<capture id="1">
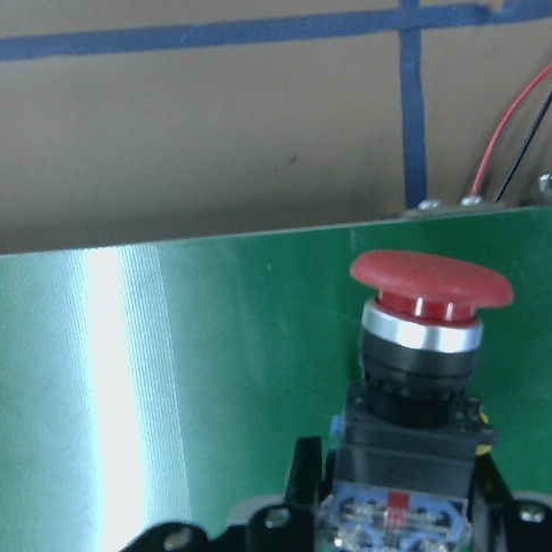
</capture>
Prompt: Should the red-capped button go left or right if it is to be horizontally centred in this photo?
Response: Left.

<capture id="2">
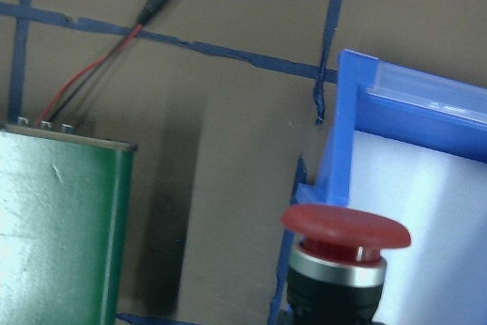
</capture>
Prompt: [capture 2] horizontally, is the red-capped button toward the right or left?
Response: Right.

